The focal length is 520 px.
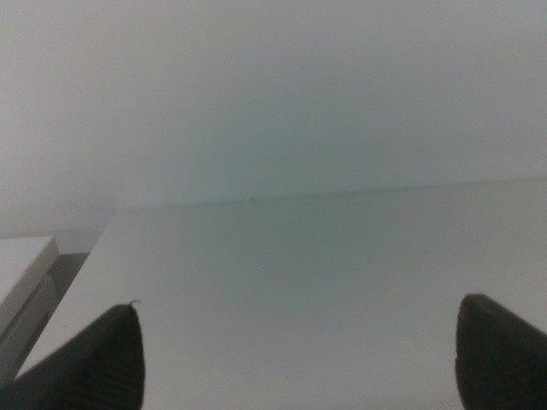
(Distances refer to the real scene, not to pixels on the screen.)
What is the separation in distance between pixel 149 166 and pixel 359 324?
337 millimetres

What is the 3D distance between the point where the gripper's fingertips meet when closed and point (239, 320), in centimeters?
32.2

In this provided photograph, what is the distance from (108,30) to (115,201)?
20.5 centimetres

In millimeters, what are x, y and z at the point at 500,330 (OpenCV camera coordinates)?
(43, 24, 97)

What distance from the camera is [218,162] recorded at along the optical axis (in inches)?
24.60

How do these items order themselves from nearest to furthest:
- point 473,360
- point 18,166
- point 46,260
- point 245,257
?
point 473,360, point 245,257, point 46,260, point 18,166

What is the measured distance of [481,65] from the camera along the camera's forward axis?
0.575 metres

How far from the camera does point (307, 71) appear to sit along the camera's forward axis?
57.7 cm

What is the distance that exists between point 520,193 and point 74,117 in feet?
1.728

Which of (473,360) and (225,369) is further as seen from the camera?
(225,369)

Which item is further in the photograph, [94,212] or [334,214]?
[94,212]

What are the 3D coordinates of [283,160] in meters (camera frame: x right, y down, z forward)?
(0.012, -0.055, 0.624)

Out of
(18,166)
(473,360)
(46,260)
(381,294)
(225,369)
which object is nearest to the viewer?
(473,360)

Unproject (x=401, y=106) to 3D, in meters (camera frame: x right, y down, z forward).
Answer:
(0.148, -0.114, 0.596)

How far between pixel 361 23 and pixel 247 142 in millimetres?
184

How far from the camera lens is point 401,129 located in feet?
1.993

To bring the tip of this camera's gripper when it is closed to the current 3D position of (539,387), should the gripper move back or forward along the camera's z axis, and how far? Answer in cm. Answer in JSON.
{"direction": "back", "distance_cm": 3.5}

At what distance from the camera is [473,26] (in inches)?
21.94

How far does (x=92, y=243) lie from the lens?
2.217 feet

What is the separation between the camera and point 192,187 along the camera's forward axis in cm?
64.0

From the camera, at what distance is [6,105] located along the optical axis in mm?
594

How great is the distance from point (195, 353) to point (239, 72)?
1.045 ft

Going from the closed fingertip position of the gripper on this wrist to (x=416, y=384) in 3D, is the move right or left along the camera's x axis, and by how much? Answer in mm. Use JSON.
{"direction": "right", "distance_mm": 92}

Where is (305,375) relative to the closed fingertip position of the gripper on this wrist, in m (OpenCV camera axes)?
(0.017, 0.091, 0.251)

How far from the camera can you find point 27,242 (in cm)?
59.7

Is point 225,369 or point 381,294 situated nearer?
point 225,369

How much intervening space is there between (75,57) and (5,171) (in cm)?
17.2
